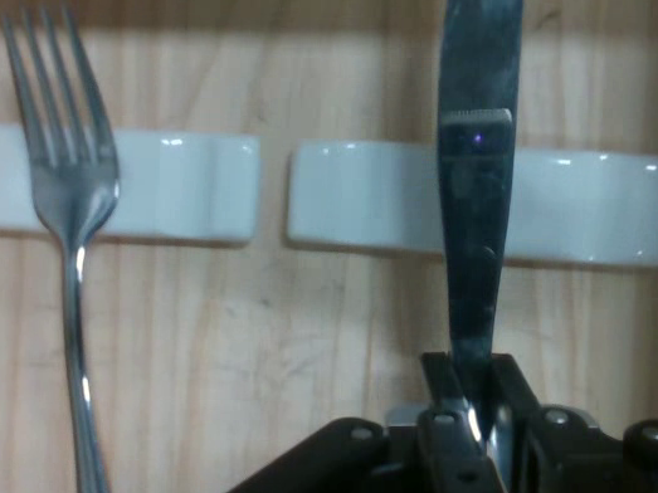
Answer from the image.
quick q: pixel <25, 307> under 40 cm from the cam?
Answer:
Yep
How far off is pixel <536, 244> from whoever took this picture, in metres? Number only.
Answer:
0.239
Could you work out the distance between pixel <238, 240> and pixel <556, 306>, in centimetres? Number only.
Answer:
10.4
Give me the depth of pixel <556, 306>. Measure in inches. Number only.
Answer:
9.5
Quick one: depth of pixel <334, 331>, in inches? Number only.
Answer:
9.7
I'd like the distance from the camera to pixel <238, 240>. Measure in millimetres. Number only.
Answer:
248
